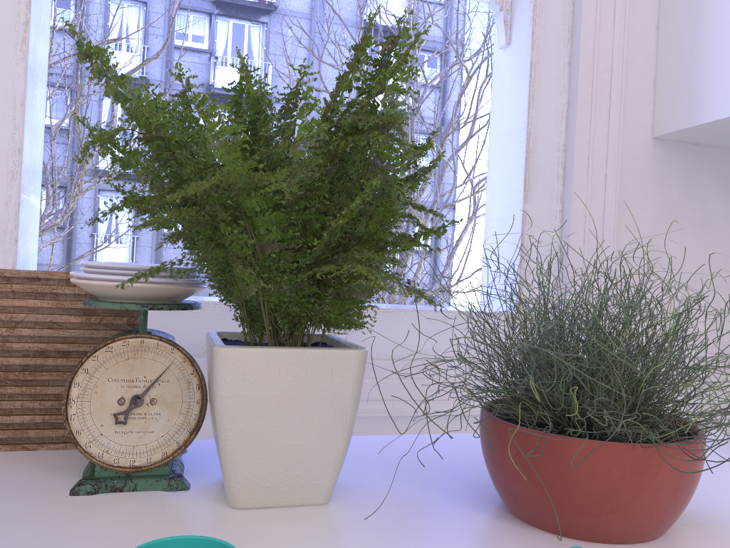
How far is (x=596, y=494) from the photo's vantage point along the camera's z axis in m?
0.60

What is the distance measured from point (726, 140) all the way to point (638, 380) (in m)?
1.10

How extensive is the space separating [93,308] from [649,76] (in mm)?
1321

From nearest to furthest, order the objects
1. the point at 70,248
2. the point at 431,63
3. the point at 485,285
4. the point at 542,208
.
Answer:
the point at 542,208
the point at 485,285
the point at 70,248
the point at 431,63

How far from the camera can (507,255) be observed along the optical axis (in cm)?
149

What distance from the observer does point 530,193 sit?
144 cm

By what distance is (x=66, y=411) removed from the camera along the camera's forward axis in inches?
27.7

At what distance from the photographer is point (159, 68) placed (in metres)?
4.33

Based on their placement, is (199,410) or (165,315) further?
(165,315)

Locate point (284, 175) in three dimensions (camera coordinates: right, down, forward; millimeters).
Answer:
(-73, -89, 574)

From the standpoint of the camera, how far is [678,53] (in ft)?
4.70

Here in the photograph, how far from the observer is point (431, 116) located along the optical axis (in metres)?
4.93

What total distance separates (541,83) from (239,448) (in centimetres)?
114

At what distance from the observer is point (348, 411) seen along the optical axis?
2.21ft

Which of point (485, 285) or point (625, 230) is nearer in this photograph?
point (625, 230)

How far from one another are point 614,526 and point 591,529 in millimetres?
21

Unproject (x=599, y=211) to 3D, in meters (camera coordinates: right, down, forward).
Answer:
(0.54, -0.14, 1.45)

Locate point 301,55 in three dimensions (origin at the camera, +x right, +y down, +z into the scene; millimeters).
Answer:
(-467, -1598, 4623)

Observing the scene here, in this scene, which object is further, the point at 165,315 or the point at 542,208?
the point at 542,208

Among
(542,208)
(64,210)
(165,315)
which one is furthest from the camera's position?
(64,210)

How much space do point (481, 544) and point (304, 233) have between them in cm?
36

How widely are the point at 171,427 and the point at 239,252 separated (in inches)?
9.8

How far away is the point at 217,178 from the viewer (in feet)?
1.78
